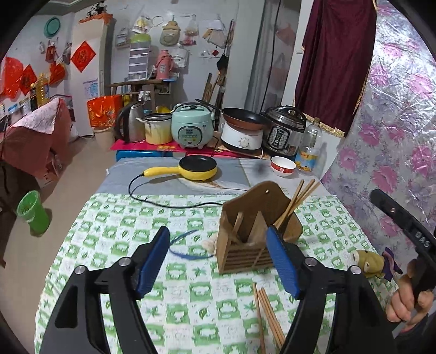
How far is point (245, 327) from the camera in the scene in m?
0.219

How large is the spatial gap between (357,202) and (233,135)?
671 mm

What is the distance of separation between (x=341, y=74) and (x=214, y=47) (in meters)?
1.760

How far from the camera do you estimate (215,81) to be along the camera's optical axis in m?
1.914

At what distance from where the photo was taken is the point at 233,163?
765mm

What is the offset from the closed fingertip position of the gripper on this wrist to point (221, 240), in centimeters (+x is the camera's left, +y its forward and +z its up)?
(-0.5, 15.8, -6.2)

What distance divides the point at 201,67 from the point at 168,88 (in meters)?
0.572

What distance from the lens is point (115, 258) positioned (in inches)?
11.64

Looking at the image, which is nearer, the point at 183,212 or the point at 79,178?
the point at 183,212

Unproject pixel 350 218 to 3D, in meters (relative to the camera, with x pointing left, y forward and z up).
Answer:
(-0.508, 0.492, -0.129)

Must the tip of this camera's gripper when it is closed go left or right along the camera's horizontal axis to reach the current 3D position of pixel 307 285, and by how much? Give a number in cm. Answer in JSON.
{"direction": "right", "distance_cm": 4.2}

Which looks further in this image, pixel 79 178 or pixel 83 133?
pixel 83 133

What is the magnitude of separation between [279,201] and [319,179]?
69.4 cm

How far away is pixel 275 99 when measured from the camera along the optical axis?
2.040 m

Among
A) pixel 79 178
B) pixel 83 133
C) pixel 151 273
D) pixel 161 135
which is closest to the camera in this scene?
pixel 151 273

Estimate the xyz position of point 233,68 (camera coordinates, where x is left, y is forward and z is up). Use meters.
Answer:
(-0.172, 1.695, 1.446)

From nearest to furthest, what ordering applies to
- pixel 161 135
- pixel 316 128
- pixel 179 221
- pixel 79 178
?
pixel 179 221, pixel 316 128, pixel 161 135, pixel 79 178

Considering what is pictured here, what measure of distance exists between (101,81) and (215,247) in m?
2.284

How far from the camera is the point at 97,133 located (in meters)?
1.388

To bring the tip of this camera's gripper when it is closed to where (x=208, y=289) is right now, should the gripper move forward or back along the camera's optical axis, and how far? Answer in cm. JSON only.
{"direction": "forward", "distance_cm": 15.1}

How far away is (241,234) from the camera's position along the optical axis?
1.078 ft

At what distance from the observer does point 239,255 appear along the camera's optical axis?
275 millimetres

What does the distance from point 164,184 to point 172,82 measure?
1650 millimetres

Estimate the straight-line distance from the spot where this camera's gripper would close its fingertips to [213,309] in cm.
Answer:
22.6

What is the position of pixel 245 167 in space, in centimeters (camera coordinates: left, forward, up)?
(-11.7, 74.3, 7.9)

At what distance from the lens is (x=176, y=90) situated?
1.944 m

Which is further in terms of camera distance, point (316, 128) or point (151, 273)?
point (316, 128)
